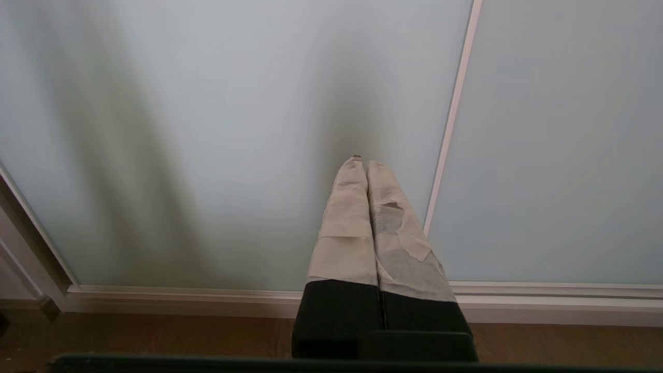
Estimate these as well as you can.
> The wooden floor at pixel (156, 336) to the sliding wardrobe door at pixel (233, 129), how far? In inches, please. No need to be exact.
Just about 22 inches.
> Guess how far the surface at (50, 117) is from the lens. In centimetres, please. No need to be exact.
Depth: 54 centimetres.
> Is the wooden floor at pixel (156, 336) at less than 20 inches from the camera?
no
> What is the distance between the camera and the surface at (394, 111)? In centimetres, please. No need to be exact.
Roughly 51 centimetres.
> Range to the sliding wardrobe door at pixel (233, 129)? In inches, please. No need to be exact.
Depth: 21 inches.
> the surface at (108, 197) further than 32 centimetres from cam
yes
